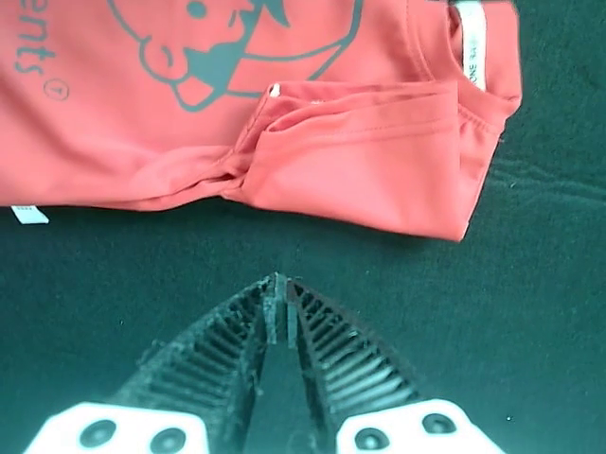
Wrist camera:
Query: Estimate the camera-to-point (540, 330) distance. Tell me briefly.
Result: The z-distance from the camera to point (540, 330) is 284 millimetres.
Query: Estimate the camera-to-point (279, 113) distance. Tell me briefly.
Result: The z-distance from the camera to point (279, 113) is 225 millimetres.
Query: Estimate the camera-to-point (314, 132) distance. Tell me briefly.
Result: The z-distance from the camera to point (314, 132) is 223 millimetres.
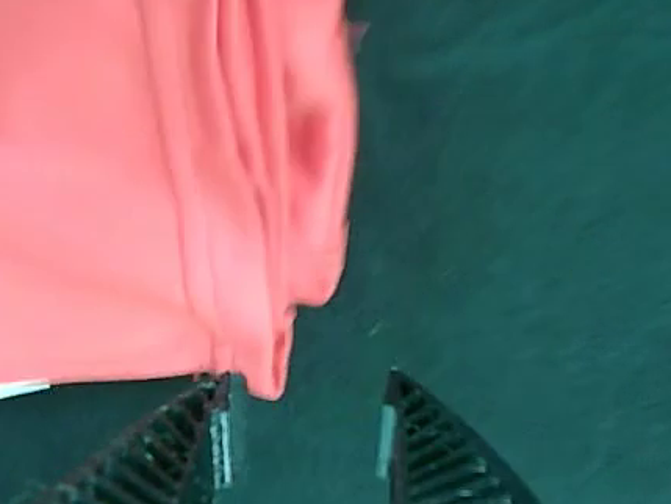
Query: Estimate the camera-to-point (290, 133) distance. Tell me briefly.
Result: The z-distance from the camera to point (290, 133) is 162 millimetres.
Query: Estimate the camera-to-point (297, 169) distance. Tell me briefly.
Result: The z-distance from the camera to point (297, 169) is 166 millimetres.
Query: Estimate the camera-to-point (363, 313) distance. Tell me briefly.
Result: The z-distance from the camera to point (363, 313) is 194 millimetres.
